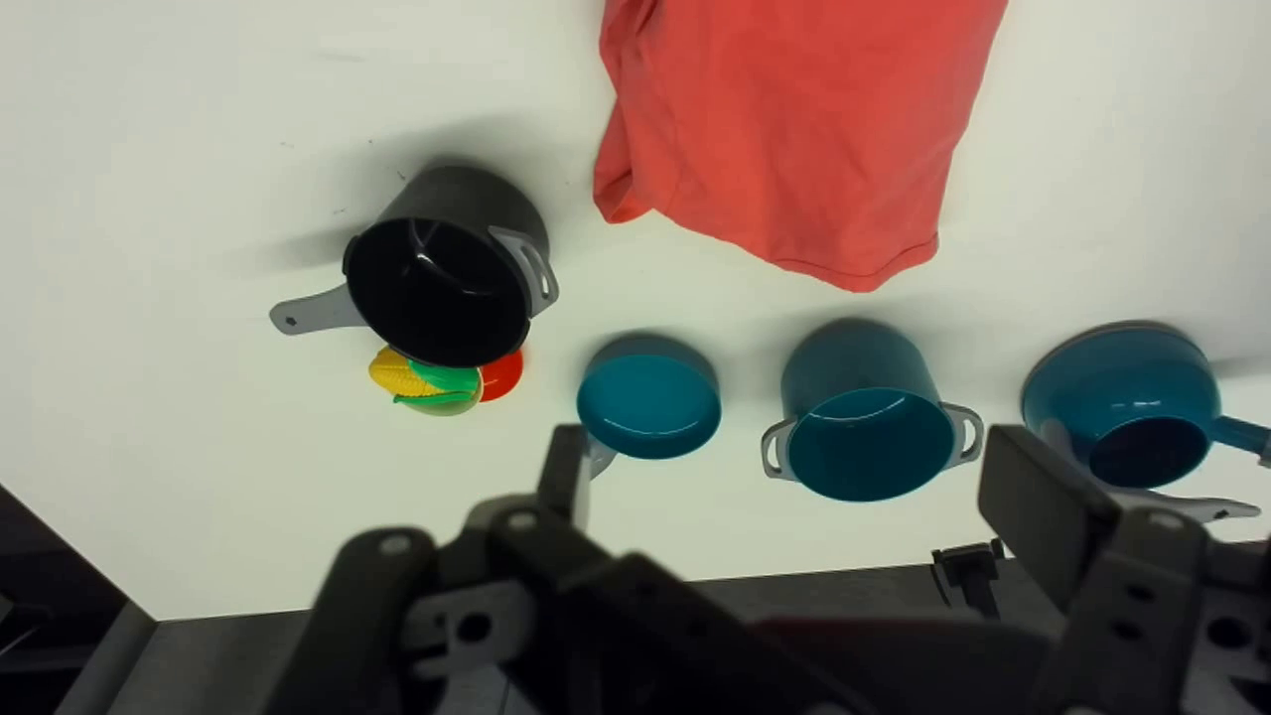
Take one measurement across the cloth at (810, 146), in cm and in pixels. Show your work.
Physical span ≈ 21.0 cm
Edge pixels: (601, 146), (955, 146)
Span in the image = 955 - 601 = 354 px
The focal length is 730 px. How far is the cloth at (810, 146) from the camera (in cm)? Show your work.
Distance = focal length * physical span / span in the image = 730 * 21.0 / 354 = 43.3 cm
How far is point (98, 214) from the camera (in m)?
0.526
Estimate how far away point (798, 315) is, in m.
0.542
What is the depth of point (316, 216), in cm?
51.7
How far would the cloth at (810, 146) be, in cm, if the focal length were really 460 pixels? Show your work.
Distance = focal length * physical span / span in the image = 460 * 21.0 / 354 = 27.3 cm
